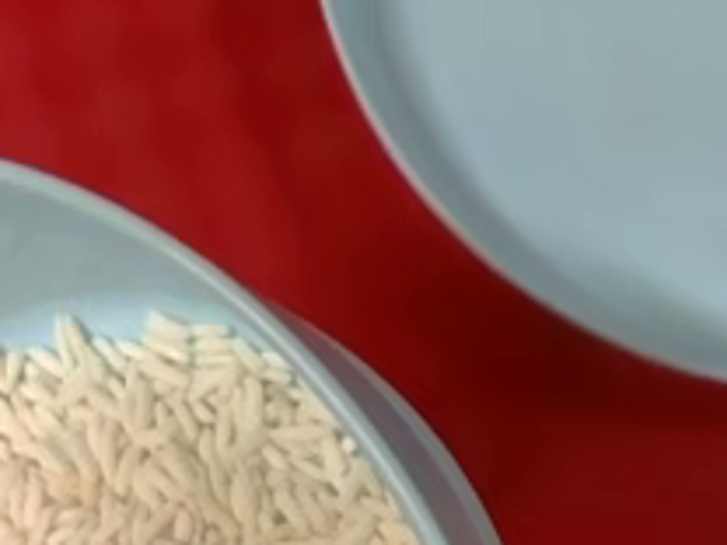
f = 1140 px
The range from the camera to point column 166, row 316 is 13.2 centimetres.
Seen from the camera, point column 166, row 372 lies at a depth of 13.2 centimetres.
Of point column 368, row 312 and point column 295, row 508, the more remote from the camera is point column 368, row 312.
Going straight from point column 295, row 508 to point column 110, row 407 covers 2.5 centimetres.
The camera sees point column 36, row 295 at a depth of 13.3 centimetres.
